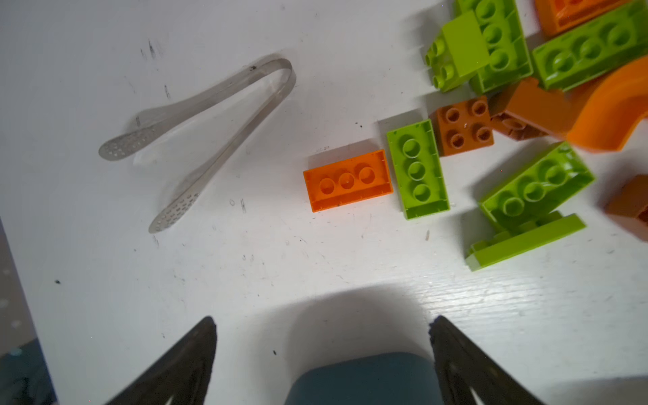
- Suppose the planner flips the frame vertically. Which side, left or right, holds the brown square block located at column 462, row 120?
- Right
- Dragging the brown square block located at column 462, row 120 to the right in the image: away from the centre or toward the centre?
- Away from the centre
